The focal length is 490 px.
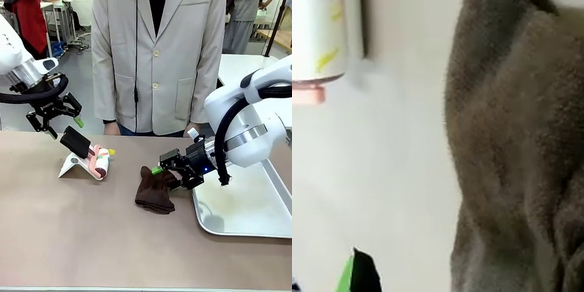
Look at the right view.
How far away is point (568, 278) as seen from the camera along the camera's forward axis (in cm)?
15.3

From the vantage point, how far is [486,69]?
18.1cm

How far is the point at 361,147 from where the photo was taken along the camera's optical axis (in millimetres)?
349

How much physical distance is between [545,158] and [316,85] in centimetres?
18.5

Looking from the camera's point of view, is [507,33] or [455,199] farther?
[455,199]

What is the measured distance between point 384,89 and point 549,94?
0.166 meters

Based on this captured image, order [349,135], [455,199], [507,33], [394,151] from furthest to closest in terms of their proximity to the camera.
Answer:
[349,135] → [394,151] → [455,199] → [507,33]

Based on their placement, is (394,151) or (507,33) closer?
(507,33)

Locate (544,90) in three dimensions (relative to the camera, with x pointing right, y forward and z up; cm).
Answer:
(3.3, 15.1, 1.7)

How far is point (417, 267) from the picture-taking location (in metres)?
0.321

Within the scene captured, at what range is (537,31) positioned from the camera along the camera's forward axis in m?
0.157

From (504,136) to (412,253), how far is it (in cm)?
17.2

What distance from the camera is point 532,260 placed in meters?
0.175

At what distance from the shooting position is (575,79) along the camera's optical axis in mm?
142

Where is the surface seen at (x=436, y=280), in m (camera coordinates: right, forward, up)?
(-0.002, 0.301, -0.084)

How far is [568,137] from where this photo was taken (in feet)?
0.480

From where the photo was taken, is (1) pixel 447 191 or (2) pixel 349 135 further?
(2) pixel 349 135

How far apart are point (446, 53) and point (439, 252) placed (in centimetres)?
11.9

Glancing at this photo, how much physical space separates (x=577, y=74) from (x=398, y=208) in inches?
7.93

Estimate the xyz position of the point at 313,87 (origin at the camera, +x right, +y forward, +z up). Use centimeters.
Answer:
(-7.7, 29.5, 3.5)

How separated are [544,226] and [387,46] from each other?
16.7 cm

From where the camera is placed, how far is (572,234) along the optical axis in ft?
0.488

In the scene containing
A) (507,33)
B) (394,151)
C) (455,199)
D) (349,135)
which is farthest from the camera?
(349,135)
